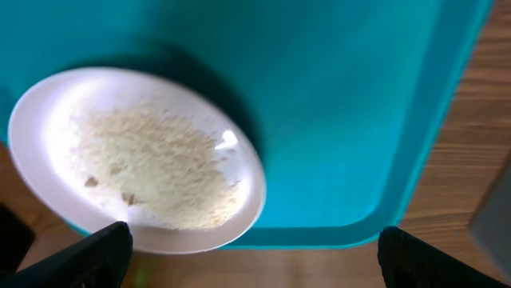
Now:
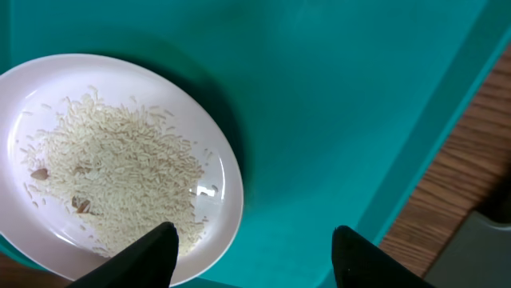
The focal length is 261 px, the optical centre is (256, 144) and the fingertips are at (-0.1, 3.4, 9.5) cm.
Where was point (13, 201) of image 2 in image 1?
[84, 205]
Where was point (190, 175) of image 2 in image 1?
[204, 147]
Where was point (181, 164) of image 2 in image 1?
[191, 140]
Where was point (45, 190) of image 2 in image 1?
[101, 193]
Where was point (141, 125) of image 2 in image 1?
[139, 118]
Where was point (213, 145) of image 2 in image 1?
[211, 114]
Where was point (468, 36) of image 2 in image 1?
out of view
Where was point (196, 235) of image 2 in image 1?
[235, 195]
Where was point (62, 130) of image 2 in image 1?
[84, 144]
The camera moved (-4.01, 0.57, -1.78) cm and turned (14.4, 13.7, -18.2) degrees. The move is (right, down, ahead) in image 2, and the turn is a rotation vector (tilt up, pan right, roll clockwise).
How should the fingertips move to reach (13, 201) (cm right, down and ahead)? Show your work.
In image 1: (84, 205)
Lens distortion: small
Corrected for the turn = (84, 205) rotated by (-14.4, -13.7, 18.2) degrees = (-72, 213)
Parallax in x = -72 - 13 = -85 px
Pixels from centre = -72 - 256 = -328 px
Depth = (focal length * move right - pixels from centre * move ahead) / parallax = (261 * (-4.01) - (-328) * (-1.78)) / (-85) = (-1046.61 - 583.84) / (-85) = -1630.45 / (-85) = 19.2 cm
Right of the camera ~ -18.1 cm
Down from the camera ~ 4.2 cm
From the fingertips = (right, down, depth) - fingertips = (-18.1, 4.2, 19.2) - (-0.1, 3.4, 9.5) = (-18.0, 0.8, 9.7) cm
Between the fingers? no
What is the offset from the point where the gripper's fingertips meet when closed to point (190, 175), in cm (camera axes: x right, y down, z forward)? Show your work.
In image 1: (204, 147)
Lens distortion: small
Corrected for the turn = (204, 147) rotated by (-14.4, -13.7, 18.2) degrees = (124, 187)
Parallax in x = 124 - 190 = -66 px
Pixels from centre = 124 - 256 = -132 px
Depth = (focal length * move right - pixels from centre * move ahead) / parallax = (261 * (-4.01) - (-132) * (-1.78)) / (-66) = (-1046.61 - 234.96) / (-66) = -1281.57 / (-66) = 19.4 cm
Right of the camera = (x - centre x) * depth / focal length = (190 - 256) * 19.4 / 261 = -4.9 cm
Down from the camera = (y - centre y) * depth / focal length = (175 - 144) * 19.4 / 261 = 2.3 cm
From the fingertips = (right, down, depth) - fingertips = (-4.9, 2.3, 19.4) - (-0.1, 3.4, 9.5) = (-4.8, -1.1, 9.9) cm
Between the fingers? no
